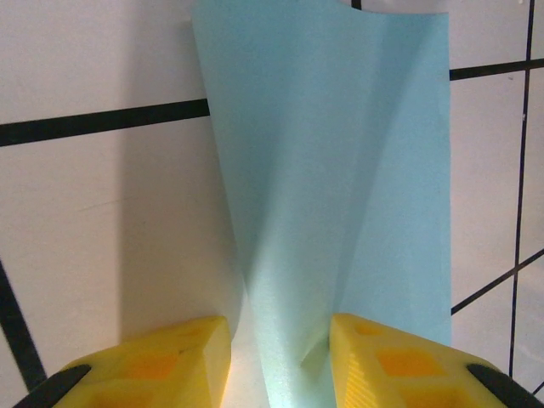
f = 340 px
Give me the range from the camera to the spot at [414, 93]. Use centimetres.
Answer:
11.1 cm
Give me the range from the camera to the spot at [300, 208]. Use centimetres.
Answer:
9.5 cm
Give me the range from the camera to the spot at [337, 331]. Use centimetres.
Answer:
8.5 cm
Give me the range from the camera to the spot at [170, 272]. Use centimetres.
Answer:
8.2 cm
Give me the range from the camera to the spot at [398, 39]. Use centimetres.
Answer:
10.3 cm
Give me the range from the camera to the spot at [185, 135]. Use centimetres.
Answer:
7.8 cm
